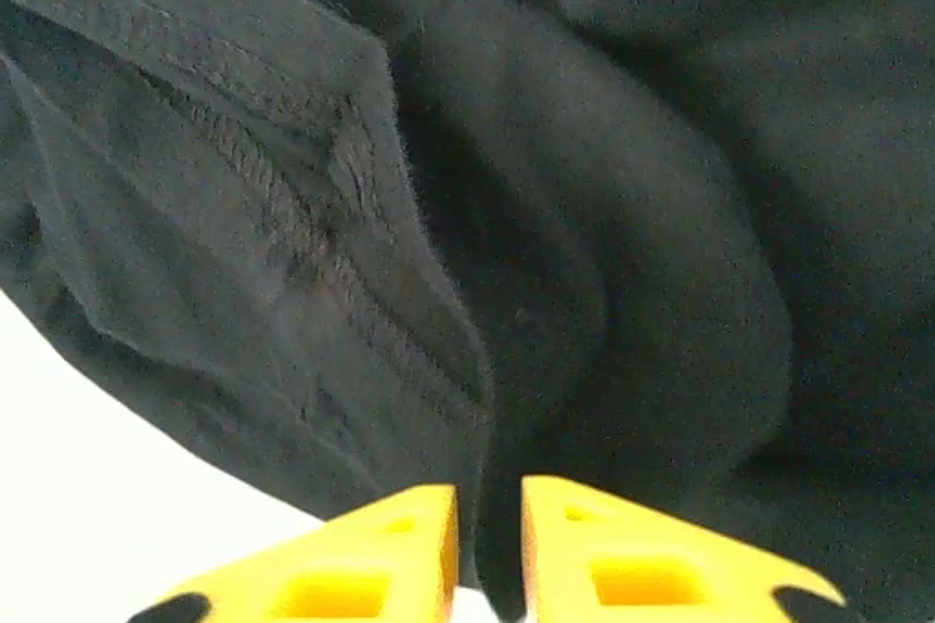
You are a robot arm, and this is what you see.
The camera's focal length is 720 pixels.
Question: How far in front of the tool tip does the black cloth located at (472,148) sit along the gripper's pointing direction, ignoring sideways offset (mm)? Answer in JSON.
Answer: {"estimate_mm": 65}

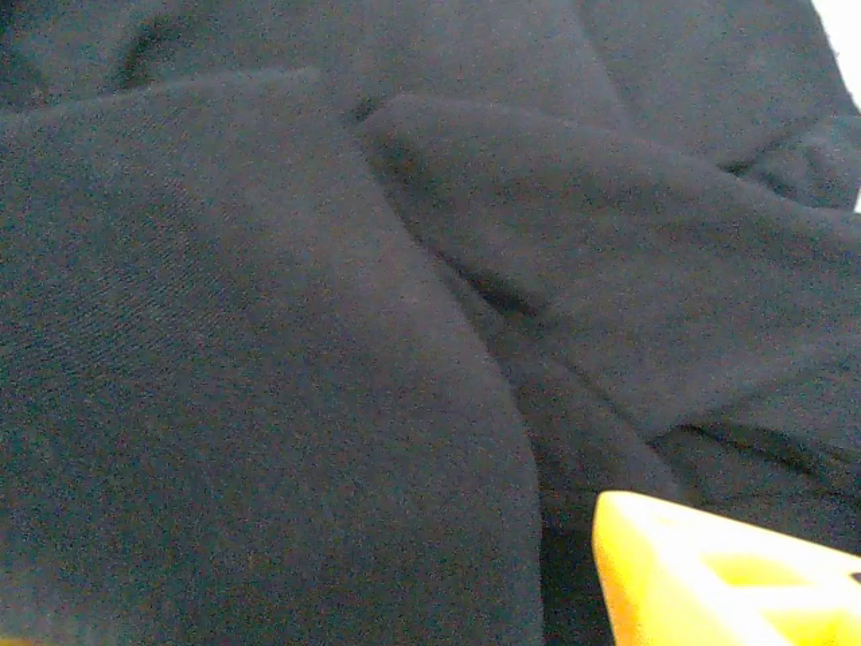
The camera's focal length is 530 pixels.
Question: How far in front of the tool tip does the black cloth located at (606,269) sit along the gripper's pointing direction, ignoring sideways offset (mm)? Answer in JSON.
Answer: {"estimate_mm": 98}

